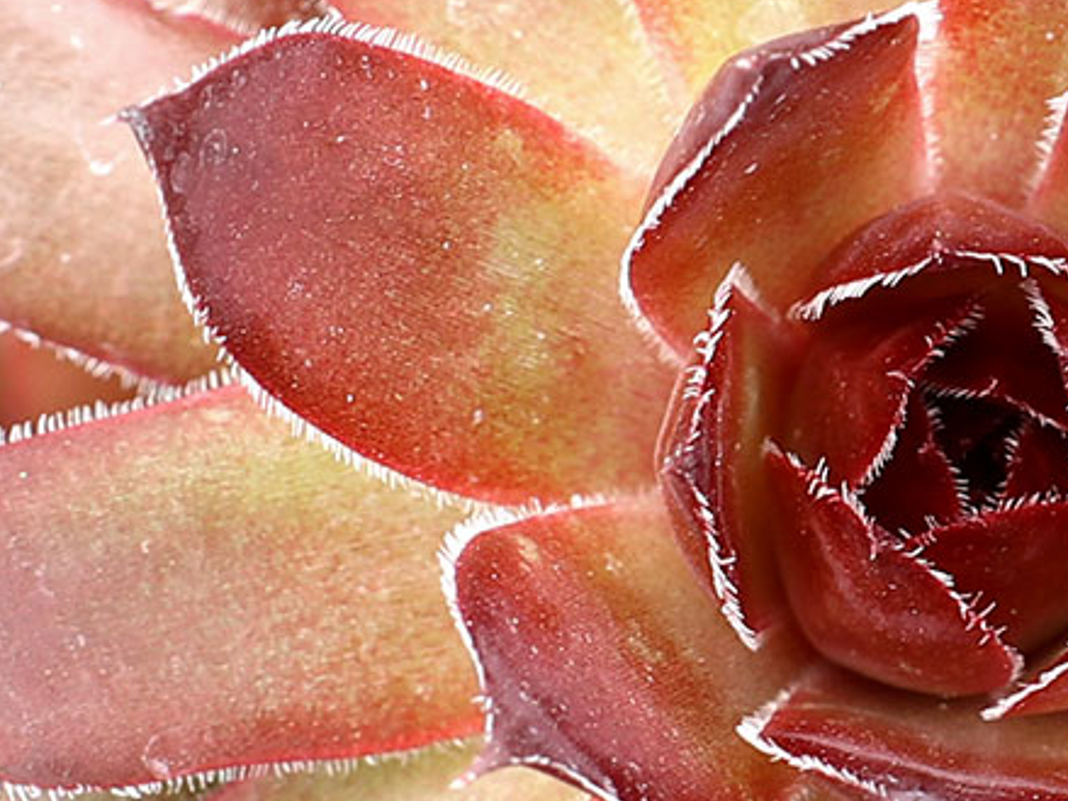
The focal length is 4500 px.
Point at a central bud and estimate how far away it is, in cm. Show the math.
Position in the image: (964, 444)
Edges: (925, 690), (1003, 210)
Size in the image = sqrt((1003 - 925)**2 + (690 - 210)**2) = 486 px
Physical size ~ 1.5 cm
Distance from the camera = focal length * physical size / size in the image = 4500 * 1.5 / 486 = 13.9 cm
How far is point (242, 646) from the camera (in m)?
0.142
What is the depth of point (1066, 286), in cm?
14.2
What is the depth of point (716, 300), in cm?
13.8
